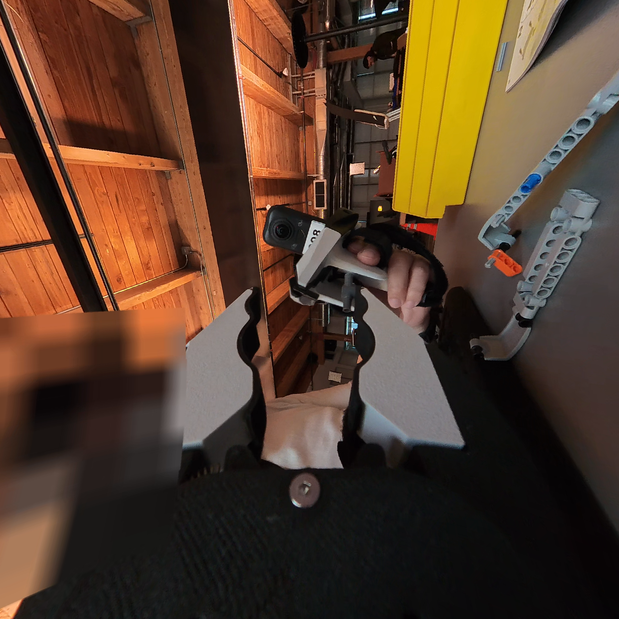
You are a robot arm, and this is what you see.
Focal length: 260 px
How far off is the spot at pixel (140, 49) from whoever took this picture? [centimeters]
260.2cm

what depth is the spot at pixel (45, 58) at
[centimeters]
198.0cm

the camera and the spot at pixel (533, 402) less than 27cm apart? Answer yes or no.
Yes

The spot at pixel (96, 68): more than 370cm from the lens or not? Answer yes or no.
No

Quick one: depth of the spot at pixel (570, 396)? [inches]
5.1in

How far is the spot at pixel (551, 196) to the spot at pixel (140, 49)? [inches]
156.3in

